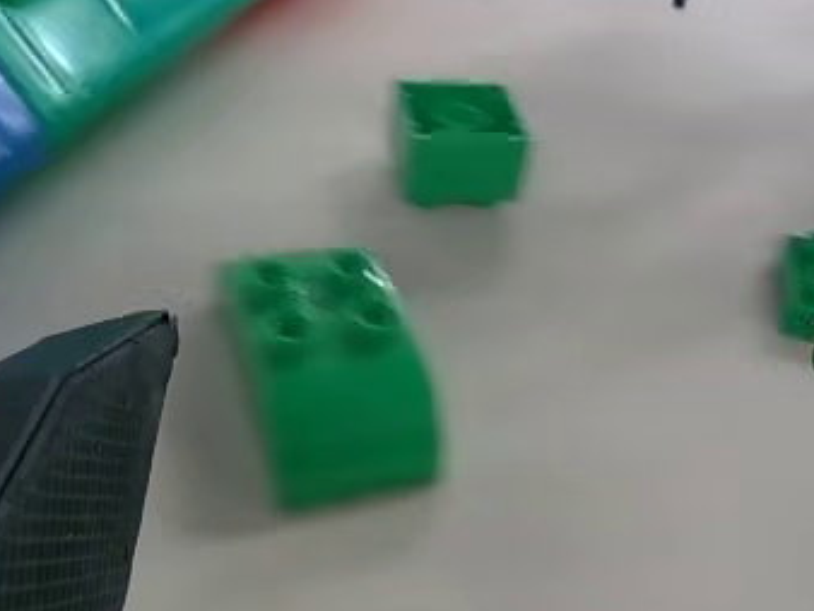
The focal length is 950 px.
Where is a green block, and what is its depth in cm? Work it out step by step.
Position in the image: (338, 371)
Edges: (253, 394), (418, 349)
Apparent span = √((418 − 253)² + (394 − 349)²) = 171 px
Real span ≈ 2.9 cm
Distance = focal length × real span ÷ apparent span = 950 × 2.9 ÷ 171 = 16.1 cm
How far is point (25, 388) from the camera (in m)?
0.075
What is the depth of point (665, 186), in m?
0.255
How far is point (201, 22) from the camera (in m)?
0.238
